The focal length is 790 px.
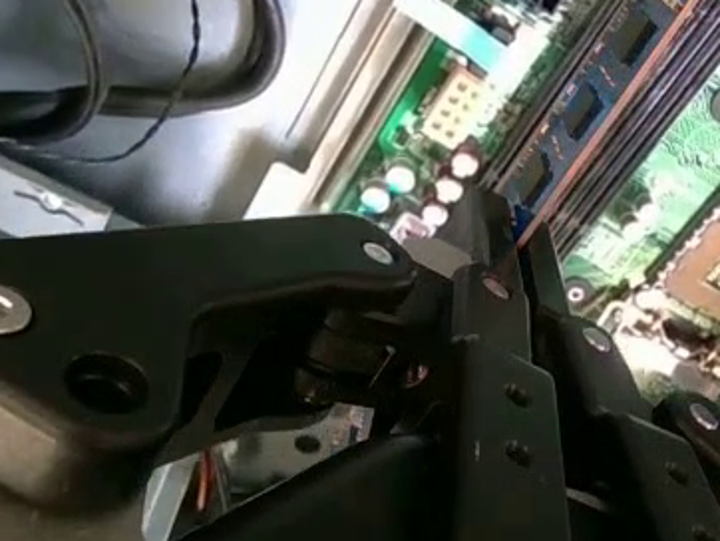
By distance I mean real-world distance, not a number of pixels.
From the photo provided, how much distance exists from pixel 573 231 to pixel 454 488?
166 mm

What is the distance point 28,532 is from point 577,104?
0.177m

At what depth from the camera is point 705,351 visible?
0.249 metres

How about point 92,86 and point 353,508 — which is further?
point 92,86

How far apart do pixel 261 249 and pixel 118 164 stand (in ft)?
0.552

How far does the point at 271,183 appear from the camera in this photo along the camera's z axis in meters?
0.241

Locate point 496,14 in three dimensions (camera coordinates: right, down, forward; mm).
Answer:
(36, -67, 201)

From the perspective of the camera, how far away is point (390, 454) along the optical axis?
85 mm

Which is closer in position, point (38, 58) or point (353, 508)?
point (353, 508)

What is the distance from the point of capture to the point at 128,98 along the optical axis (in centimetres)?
22.5

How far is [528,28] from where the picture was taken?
0.201m

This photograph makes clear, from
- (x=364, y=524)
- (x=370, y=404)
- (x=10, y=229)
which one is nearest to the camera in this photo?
(x=364, y=524)

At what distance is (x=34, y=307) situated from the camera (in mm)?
76

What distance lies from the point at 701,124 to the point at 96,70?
0.530ft

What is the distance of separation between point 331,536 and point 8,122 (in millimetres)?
183

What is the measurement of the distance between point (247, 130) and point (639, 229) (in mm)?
123

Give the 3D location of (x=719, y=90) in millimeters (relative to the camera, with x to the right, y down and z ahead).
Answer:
(99, -50, 206)

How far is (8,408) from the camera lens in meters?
0.067

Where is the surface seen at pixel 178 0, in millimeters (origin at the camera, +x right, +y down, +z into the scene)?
(-50, -75, 227)

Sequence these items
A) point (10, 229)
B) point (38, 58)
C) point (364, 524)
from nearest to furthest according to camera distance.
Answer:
point (364, 524), point (10, 229), point (38, 58)

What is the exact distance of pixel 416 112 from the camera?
0.719 feet

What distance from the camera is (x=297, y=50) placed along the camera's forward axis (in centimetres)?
23.0

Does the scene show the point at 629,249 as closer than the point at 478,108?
No
